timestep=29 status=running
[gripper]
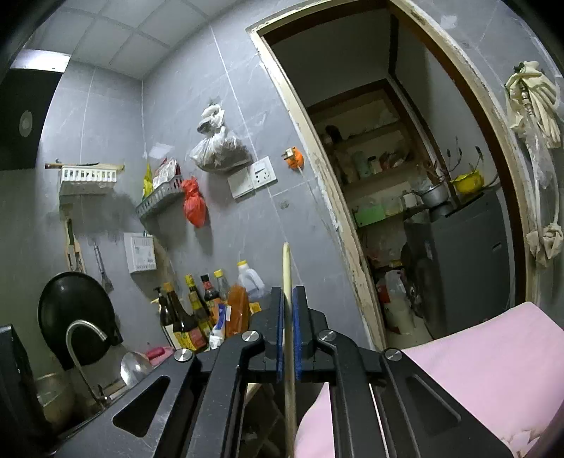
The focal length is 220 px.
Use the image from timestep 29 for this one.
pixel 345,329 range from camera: 65.3 cm.
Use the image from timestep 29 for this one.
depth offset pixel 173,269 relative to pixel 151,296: 14.5 cm.
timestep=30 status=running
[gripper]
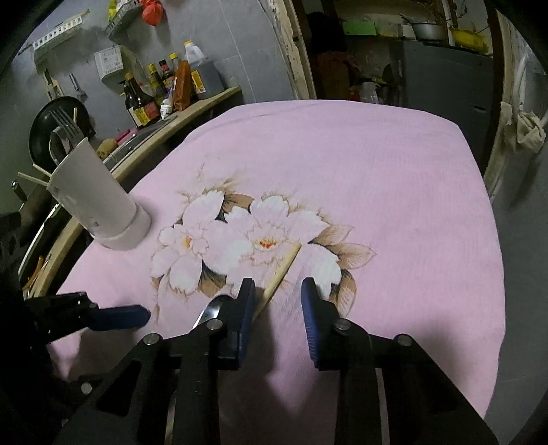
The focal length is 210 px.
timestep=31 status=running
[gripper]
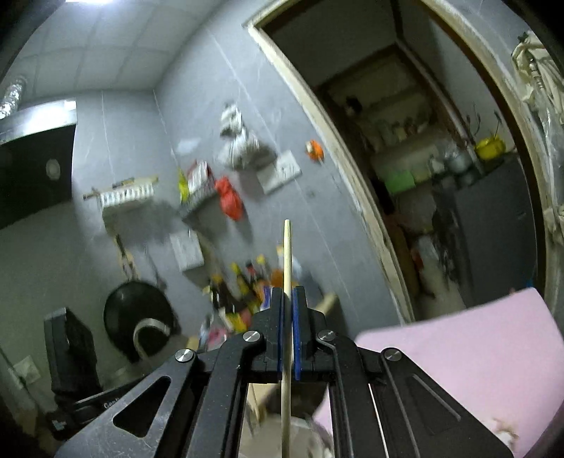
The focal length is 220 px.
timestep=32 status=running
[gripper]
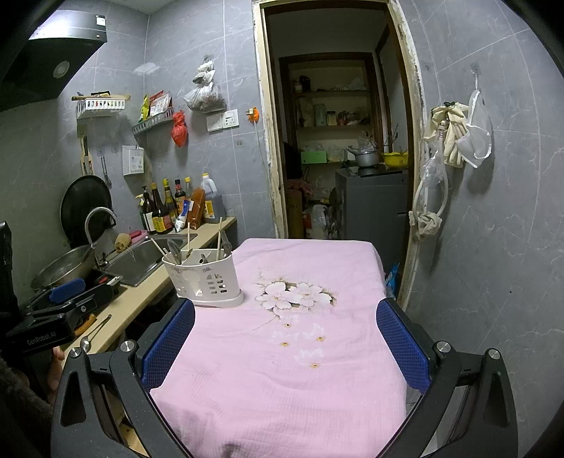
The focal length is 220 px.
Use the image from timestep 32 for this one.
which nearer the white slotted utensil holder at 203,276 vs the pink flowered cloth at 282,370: The pink flowered cloth.
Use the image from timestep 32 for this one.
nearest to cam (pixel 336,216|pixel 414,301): Pixel 414,301.
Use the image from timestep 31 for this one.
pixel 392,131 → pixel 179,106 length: 165.4 cm.
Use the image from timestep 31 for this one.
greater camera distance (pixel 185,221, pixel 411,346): Pixel 185,221.
